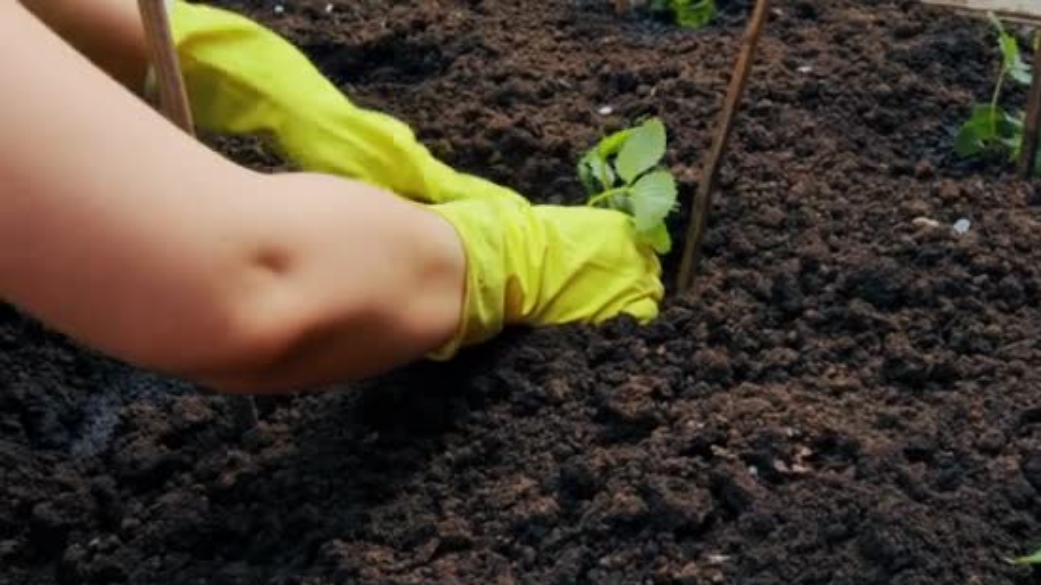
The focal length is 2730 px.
[request] I'd like the distance from the camera to the green sprout at column 992, row 114.
[reply] 214cm
[request] Camera-to-small plant at column 633, row 180 range?
[reply] 206cm
[request] what is distance of the yellow rubber glove at column 547, row 267 to the camera
[reply] 199cm
[request] Which is nearer in depth, point column 570, row 31 or point column 954, row 468?
[reply] point column 954, row 468
